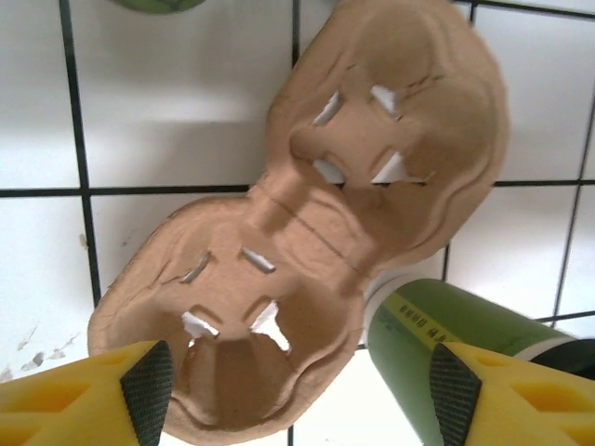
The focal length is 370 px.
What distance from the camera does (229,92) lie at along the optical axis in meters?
0.175

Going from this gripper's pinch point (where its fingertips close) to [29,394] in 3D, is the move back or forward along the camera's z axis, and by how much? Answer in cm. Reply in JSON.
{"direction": "back", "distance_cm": 2.6}

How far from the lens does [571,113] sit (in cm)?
23.1

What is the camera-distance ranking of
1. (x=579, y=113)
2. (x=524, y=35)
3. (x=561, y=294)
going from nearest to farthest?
1. (x=524, y=35)
2. (x=579, y=113)
3. (x=561, y=294)

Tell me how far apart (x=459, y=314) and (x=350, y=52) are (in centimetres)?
12.5

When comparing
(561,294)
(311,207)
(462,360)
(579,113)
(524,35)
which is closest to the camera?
(462,360)

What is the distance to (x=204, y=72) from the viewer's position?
0.171 metres

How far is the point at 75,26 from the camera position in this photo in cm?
15.4

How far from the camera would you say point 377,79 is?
187 millimetres

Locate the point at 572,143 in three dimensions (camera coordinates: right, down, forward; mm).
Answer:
(179, -53, 236)

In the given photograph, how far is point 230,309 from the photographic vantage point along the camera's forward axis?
0.648 ft

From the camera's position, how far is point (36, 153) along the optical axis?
0.160 m

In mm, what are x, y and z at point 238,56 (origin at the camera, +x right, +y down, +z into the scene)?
(-27, -80, 173)

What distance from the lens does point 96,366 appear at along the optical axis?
76 mm

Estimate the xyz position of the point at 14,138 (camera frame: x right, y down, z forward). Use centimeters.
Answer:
(-12.1, -3.7, 15.7)

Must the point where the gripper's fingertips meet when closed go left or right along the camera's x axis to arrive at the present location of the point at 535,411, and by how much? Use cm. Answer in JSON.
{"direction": "right", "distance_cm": 3.9}

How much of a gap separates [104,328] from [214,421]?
0.068 meters

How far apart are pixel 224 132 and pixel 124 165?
0.049m

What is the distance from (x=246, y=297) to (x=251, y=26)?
0.135m

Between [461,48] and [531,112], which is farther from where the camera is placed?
[531,112]

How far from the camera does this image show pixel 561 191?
9.56 inches

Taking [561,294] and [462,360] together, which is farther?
[561,294]

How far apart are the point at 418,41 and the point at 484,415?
5.76 inches

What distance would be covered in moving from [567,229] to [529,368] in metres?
0.226

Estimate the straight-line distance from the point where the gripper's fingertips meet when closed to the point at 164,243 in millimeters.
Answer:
73

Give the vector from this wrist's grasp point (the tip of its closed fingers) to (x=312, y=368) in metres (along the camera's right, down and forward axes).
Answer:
(0.007, 0.033, 0.078)

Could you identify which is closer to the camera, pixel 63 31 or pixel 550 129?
pixel 63 31
